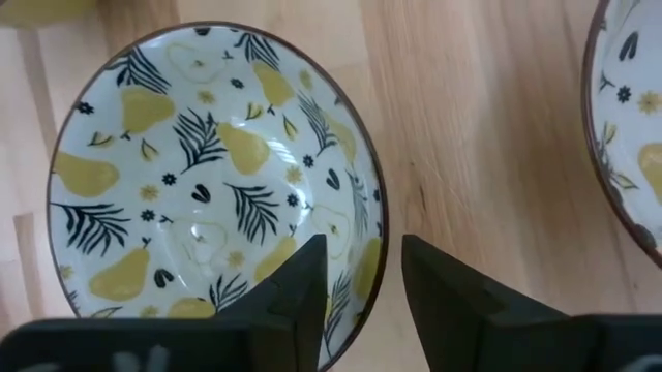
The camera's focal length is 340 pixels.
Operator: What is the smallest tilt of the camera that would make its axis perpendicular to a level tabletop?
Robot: 14 degrees
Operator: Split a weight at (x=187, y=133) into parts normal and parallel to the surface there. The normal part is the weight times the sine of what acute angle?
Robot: 42 degrees
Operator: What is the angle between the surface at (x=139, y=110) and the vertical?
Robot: 31 degrees
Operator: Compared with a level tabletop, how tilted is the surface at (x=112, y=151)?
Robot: 62 degrees
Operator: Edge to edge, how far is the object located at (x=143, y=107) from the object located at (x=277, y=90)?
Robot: 4 cm
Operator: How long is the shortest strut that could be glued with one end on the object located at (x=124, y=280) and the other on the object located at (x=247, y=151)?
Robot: 5 cm
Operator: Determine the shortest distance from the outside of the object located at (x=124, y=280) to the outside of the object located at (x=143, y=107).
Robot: 4 cm
